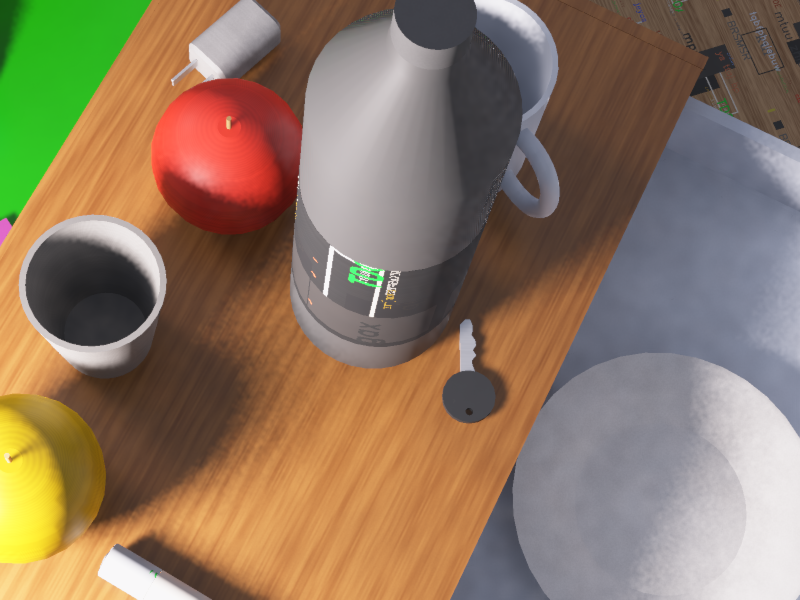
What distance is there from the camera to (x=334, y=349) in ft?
2.838

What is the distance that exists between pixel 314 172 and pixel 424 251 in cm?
6.1

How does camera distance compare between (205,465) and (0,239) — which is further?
(0,239)

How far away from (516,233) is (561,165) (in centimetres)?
4.9

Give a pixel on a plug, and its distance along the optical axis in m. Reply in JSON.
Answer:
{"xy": [233, 43], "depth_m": 0.905}

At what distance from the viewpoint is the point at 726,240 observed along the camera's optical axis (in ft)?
3.303

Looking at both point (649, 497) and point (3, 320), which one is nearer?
point (3, 320)

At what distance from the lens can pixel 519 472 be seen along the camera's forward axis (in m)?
0.930

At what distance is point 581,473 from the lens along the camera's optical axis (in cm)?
94.9

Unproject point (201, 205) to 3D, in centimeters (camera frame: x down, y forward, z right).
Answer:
(-4.8, 84.3, -10.0)

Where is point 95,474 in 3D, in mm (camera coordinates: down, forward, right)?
(83, 796, -145)

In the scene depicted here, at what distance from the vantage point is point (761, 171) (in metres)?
0.995

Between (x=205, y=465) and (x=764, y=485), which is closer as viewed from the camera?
(x=205, y=465)

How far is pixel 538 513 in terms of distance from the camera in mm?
929

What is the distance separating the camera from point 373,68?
62.9 cm

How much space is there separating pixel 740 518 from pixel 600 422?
9.6 cm

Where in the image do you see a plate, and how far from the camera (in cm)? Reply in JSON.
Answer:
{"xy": [660, 486], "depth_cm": 95.1}

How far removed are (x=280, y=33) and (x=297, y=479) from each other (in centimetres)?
24.6

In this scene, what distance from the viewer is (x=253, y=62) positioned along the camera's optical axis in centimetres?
91.9
